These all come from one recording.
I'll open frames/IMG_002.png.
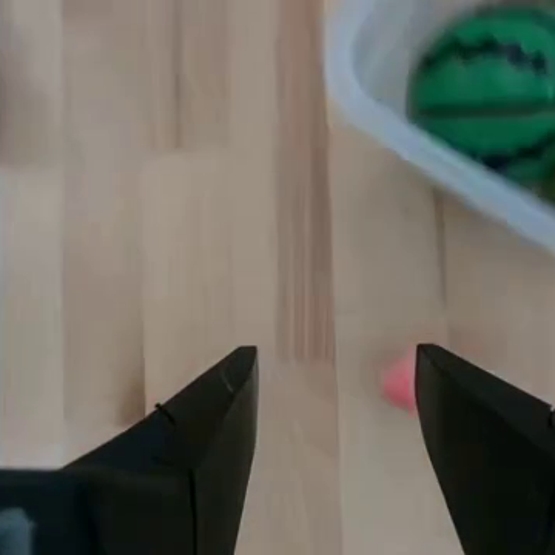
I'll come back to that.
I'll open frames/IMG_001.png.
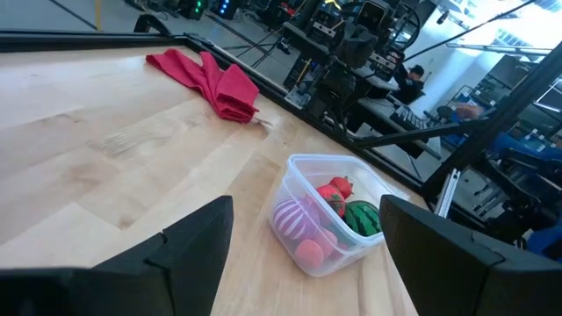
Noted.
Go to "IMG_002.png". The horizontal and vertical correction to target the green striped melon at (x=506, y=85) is 2.0 inches right and 2.3 inches up.
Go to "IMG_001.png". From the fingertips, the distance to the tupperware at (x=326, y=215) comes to 6.5 inches.
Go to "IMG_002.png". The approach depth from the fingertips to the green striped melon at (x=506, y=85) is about 2.2 inches.
